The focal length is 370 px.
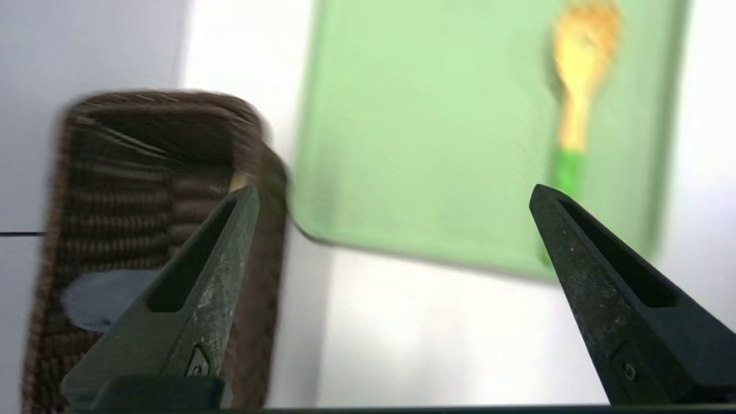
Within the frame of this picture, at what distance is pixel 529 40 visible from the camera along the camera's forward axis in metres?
0.26

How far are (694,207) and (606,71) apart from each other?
101mm

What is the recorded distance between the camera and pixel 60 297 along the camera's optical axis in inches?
11.89

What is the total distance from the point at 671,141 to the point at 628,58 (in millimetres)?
59

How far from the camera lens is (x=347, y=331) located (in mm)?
310

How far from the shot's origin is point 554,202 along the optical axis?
10.7cm

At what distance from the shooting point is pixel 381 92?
30.3 centimetres

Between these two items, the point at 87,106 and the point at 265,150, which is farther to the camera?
the point at 87,106

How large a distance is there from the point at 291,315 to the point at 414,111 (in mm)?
205

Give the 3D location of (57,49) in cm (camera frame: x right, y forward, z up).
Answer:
(-24.4, 29.3, 12.3)

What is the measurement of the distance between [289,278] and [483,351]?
0.17 meters

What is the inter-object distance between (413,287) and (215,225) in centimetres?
21.6

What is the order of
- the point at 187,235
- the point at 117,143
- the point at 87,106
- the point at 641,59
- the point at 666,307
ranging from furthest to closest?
the point at 187,235 > the point at 117,143 > the point at 87,106 > the point at 641,59 > the point at 666,307

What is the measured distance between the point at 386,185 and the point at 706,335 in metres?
0.24

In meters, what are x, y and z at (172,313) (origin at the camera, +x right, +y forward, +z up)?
(-0.038, 0.073, -0.021)

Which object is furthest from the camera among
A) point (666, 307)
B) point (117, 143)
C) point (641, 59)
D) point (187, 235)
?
point (187, 235)

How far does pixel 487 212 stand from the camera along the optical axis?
268 mm

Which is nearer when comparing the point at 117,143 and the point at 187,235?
the point at 117,143

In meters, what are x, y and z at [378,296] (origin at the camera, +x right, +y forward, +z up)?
(0.012, 0.301, -0.074)

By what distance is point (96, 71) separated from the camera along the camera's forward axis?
32.0cm

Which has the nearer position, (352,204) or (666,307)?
(666,307)

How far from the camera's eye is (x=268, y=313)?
12.48 inches

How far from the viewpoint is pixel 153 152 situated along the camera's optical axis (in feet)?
1.16
